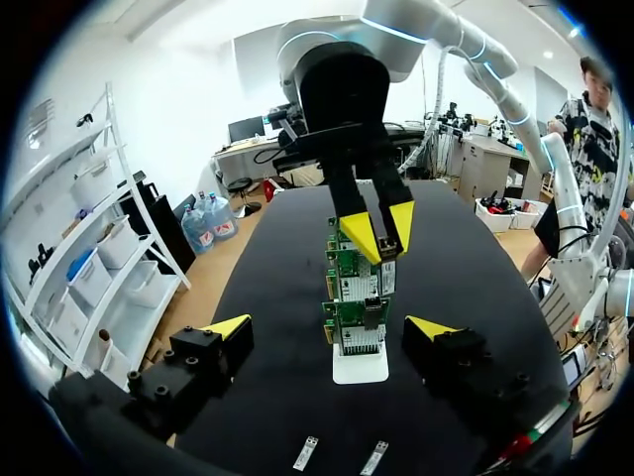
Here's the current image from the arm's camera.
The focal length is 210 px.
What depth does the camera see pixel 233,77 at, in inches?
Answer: The depth is 85.9 in.
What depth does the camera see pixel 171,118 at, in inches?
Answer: The depth is 59.8 in.
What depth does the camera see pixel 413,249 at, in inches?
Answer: The depth is 17.7 in.
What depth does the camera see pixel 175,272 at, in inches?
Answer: The depth is 52.0 in.
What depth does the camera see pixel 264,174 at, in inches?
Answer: The depth is 120.6 in.
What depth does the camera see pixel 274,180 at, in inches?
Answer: The depth is 97.7 in.
